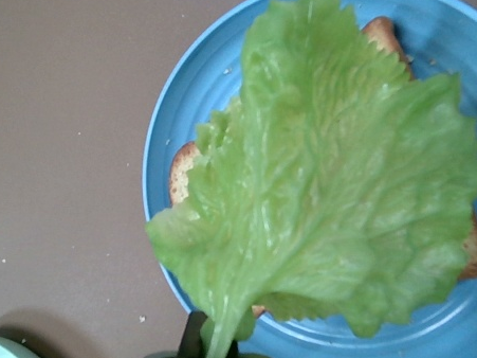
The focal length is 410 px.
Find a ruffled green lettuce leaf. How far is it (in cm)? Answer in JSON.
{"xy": [331, 188], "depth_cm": 11.5}
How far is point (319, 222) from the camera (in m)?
0.116
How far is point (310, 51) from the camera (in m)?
0.115
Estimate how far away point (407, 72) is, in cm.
11.7
